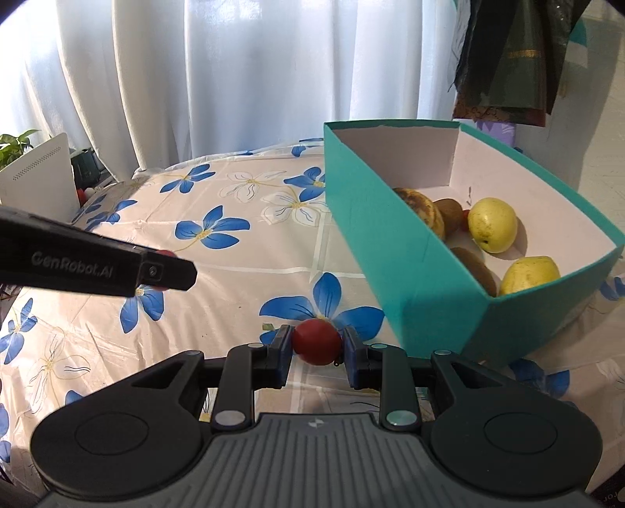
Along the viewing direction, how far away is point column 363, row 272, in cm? 28.3 cm
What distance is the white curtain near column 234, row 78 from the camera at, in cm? 49.3 cm
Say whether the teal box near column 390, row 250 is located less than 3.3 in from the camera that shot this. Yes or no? no
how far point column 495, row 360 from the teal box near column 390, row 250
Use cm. 11.0 cm
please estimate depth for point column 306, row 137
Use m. 0.611 m
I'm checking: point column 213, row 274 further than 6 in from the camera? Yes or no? yes
